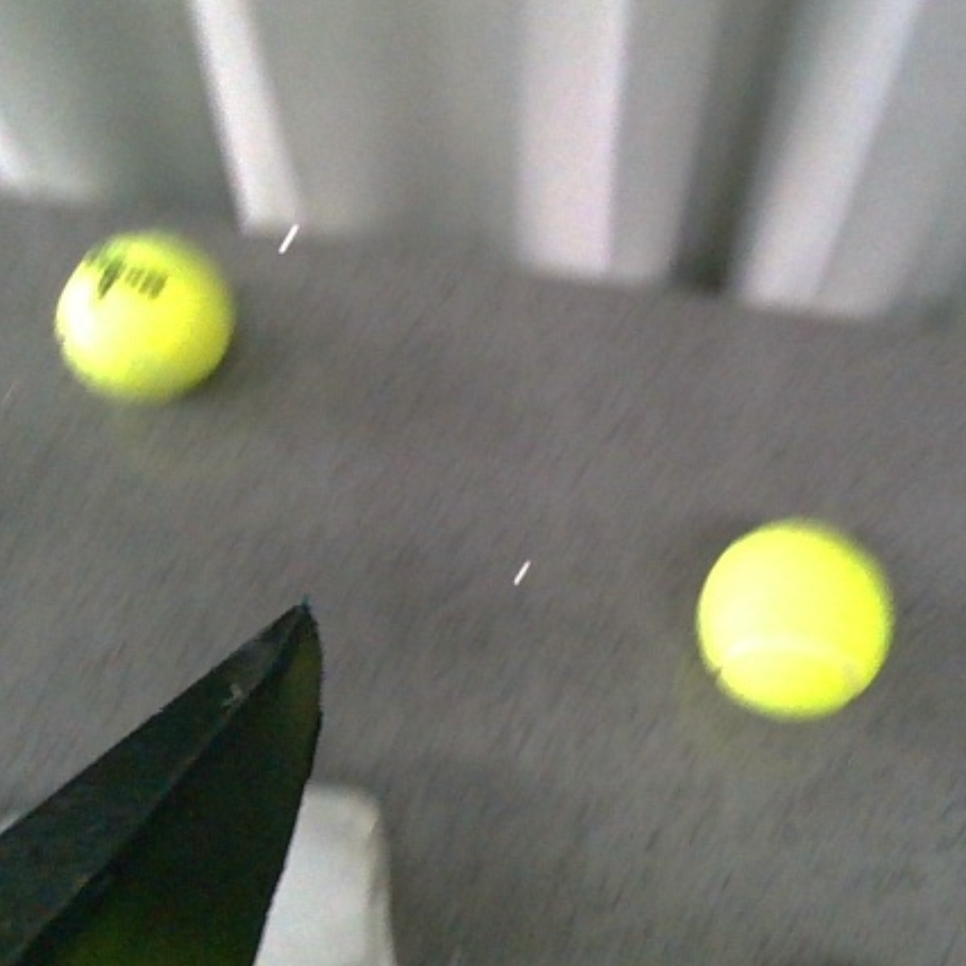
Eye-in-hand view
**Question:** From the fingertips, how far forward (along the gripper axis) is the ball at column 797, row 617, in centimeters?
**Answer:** about 15.1 cm

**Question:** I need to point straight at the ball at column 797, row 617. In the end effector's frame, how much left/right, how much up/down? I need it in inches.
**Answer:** right: 2.5 in and down: 5.1 in

